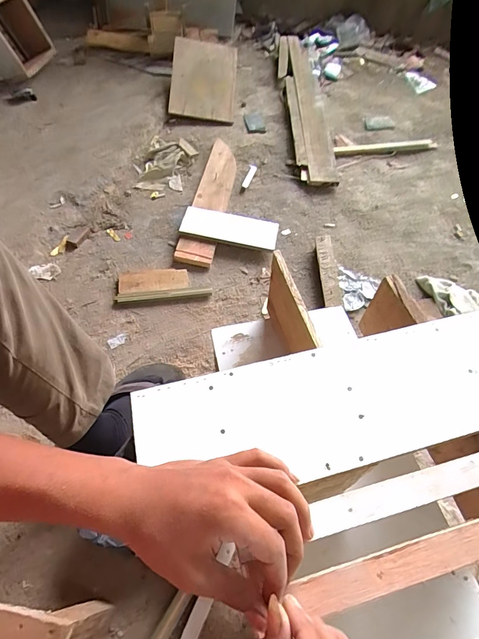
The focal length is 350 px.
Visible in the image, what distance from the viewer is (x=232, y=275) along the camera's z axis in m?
0.933

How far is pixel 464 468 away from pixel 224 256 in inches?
29.74

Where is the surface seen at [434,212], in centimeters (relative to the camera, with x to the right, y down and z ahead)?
(62.0, -34.1, 112.1)

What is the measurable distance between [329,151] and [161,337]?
2.920 feet

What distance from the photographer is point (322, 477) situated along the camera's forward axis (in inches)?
11.89

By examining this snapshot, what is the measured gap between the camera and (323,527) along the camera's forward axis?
27.8 centimetres

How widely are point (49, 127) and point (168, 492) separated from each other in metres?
1.334

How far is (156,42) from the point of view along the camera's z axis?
145.9cm

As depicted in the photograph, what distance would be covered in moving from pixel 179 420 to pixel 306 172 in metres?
1.048

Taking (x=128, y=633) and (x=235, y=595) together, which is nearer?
(x=235, y=595)

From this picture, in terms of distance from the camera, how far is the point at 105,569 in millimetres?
573

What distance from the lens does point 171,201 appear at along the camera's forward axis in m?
1.071

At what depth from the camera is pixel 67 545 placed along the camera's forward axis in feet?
1.932

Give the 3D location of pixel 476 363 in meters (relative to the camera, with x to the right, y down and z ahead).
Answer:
(0.246, 0.045, 0.364)

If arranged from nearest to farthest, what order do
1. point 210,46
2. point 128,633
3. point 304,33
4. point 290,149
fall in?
1. point 128,633
2. point 290,149
3. point 210,46
4. point 304,33

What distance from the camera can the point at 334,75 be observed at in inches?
61.19

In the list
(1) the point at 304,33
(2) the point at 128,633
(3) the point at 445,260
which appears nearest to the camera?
(2) the point at 128,633

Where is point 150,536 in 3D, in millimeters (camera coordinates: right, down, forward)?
(-58, 142, 229)

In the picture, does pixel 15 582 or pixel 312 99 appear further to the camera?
pixel 312 99

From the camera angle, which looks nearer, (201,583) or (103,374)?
(201,583)

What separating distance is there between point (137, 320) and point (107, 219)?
368 mm

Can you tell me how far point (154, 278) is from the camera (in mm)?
900

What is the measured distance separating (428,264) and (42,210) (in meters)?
1.095
